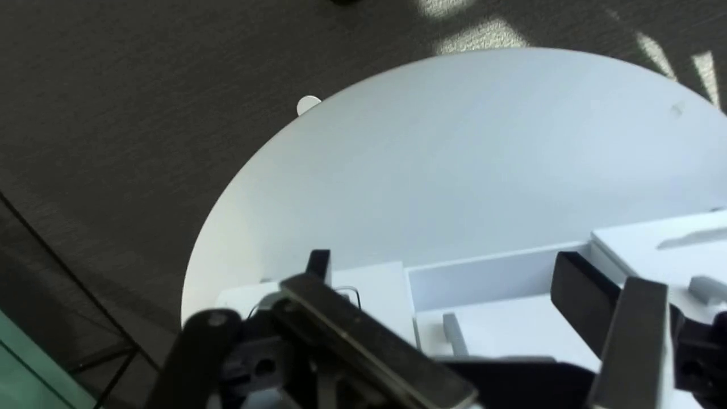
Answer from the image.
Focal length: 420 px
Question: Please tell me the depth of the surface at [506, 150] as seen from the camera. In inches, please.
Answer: 20.1 in.

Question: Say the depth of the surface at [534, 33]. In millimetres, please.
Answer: About 1127 mm from the camera.

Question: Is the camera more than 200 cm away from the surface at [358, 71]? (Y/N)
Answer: N

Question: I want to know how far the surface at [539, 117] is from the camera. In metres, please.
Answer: Around 0.495 m.

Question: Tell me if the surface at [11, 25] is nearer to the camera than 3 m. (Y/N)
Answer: Y

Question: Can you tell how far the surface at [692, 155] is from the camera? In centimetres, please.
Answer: Roughly 51.6 cm from the viewpoint.

